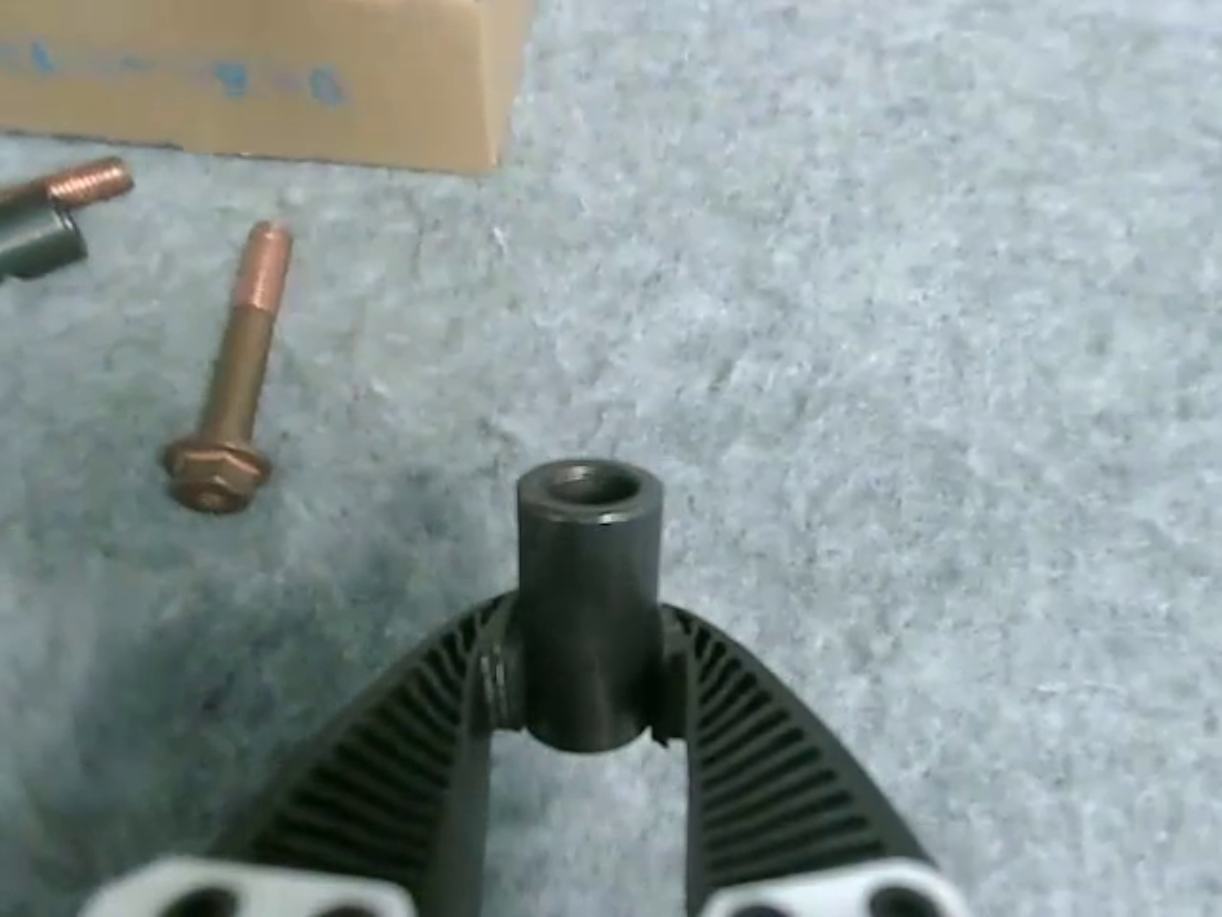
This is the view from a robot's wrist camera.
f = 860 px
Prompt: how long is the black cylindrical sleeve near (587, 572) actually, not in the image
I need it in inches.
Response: 1.6

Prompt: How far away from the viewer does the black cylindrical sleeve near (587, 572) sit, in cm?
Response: 10.7

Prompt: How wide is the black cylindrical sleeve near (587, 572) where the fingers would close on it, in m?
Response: 0.018

